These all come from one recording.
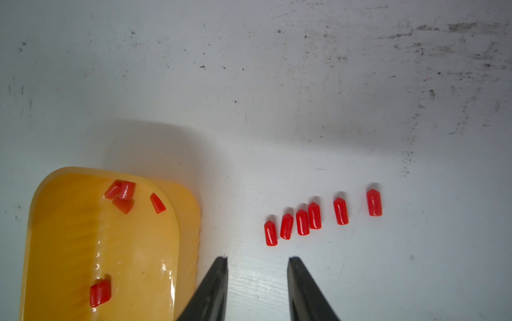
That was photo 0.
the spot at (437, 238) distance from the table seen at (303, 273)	0.19 metres
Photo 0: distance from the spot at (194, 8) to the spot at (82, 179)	0.22 metres
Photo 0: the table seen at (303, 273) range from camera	0.08 metres
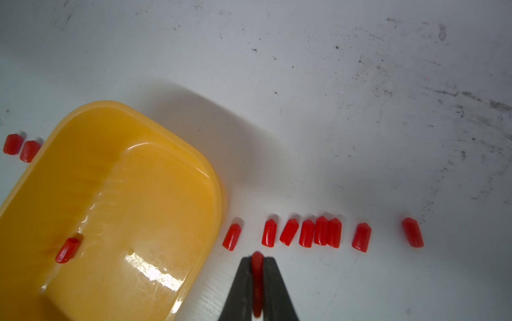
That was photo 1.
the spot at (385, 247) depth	0.18 metres
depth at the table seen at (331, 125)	0.20 metres
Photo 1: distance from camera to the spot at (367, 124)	0.20 metres
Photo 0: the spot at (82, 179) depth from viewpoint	0.20 metres
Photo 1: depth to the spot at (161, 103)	0.22 metres
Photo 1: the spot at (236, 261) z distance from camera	0.18 metres
